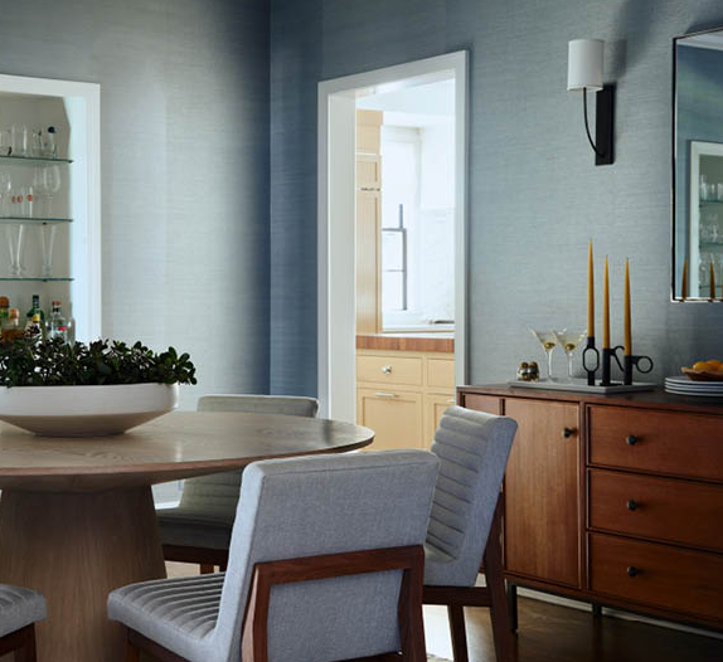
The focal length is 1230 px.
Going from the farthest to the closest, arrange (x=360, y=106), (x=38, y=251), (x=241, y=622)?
1. (x=360, y=106)
2. (x=38, y=251)
3. (x=241, y=622)

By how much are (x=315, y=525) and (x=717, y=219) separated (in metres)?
2.19

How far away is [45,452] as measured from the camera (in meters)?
2.54

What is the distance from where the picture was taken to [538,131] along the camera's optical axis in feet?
14.7

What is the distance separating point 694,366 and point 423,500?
1640 millimetres

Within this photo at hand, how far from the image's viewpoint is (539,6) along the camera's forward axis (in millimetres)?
4446

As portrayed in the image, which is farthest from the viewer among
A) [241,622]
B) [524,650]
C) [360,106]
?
[360,106]

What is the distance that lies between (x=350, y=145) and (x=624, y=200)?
171 cm

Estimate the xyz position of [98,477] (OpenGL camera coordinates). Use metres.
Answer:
(-0.50, -0.28, -2.34)

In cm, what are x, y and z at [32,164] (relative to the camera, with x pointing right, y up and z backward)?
(-136, 69, -505)

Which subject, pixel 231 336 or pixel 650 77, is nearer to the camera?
pixel 650 77

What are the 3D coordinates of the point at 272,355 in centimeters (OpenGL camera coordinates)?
(-42, -12, -579)

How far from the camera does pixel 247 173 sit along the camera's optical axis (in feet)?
18.7

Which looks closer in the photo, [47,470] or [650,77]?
[47,470]

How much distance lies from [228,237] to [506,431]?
123 inches

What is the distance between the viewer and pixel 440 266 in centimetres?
833

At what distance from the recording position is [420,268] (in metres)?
8.39

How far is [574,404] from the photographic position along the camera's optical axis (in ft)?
12.5

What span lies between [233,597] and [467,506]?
30.6 inches

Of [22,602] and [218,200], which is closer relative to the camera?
[22,602]

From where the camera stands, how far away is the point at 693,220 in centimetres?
391

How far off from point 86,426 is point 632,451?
166cm

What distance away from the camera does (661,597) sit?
11.6ft
